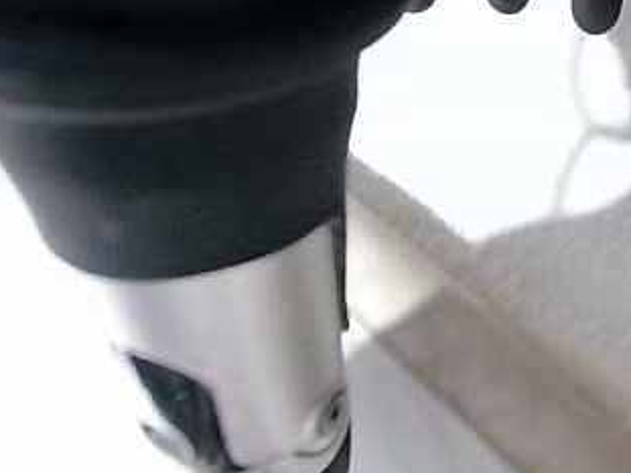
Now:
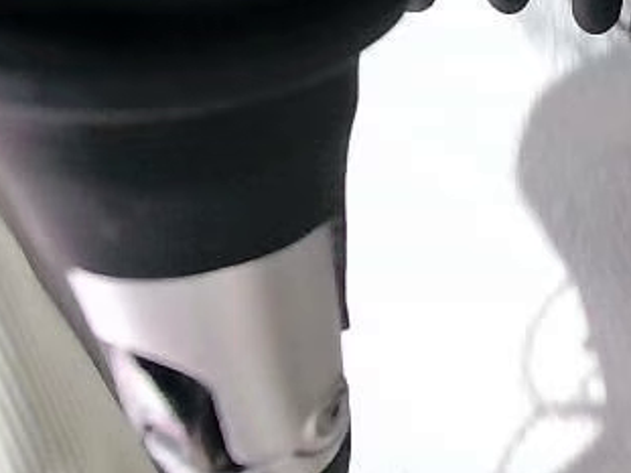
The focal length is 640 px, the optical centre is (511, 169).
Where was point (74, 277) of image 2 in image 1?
on the gripper
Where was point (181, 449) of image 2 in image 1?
on the gripper
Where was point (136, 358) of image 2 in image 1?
on the gripper
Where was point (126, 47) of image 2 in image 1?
on the gripper
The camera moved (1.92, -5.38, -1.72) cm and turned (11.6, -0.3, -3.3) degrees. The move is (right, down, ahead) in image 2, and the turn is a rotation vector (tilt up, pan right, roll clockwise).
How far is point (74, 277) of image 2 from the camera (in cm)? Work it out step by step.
In image 1: it moves with the camera, so can't triangulate
Depth by eye ≈ 8.5 cm
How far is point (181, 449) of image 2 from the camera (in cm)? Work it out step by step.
In image 1: it moves with the camera, so can't triangulate
Depth by eye ≈ 9.7 cm
